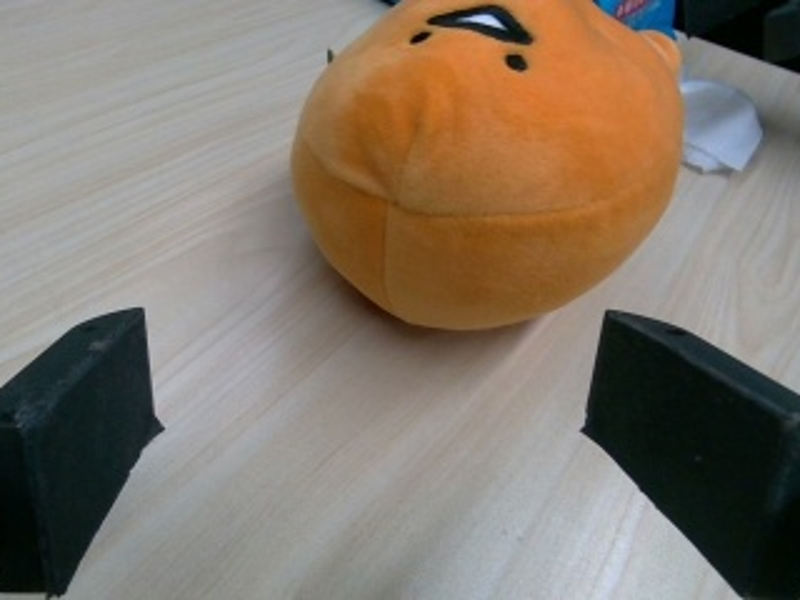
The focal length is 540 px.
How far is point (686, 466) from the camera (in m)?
0.075
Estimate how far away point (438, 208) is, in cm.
13.9
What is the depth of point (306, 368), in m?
0.189
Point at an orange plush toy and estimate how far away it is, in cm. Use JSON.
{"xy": [488, 141], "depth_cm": 13.2}
